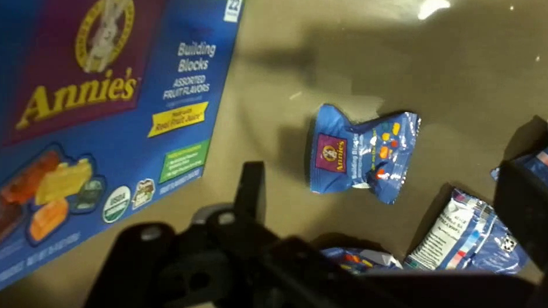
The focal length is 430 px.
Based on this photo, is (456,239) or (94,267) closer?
(456,239)

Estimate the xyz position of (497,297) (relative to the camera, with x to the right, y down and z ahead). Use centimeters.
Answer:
(4.7, 3.0, 8.7)

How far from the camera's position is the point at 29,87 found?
16.2 cm

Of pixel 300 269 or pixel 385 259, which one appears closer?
pixel 300 269

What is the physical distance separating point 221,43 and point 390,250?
20.7 cm

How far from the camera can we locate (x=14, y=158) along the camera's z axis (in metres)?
0.174

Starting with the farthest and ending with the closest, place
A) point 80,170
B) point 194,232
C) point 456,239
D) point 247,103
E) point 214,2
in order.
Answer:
point 247,103, point 456,239, point 214,2, point 80,170, point 194,232

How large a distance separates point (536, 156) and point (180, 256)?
253 mm

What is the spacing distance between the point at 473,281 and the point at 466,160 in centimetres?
23.2

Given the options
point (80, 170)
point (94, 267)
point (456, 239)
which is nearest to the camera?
point (80, 170)

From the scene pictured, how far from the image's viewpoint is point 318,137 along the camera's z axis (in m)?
0.319

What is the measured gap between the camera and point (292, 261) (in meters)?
0.092

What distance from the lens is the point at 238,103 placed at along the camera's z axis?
34.6 cm

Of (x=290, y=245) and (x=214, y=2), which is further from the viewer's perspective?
(x=214, y=2)

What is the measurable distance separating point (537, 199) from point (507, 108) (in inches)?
7.19

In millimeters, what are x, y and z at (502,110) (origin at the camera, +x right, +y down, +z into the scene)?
(159, -30, 288)

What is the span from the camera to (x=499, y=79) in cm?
28.3

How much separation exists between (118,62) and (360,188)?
7.98 inches

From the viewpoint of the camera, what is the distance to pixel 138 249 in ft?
0.344

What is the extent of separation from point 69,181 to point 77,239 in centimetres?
4.6

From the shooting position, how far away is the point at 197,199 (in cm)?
38.0

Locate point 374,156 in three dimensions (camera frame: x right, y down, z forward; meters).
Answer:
(0.071, 0.002, 0.301)

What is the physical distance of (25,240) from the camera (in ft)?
0.672
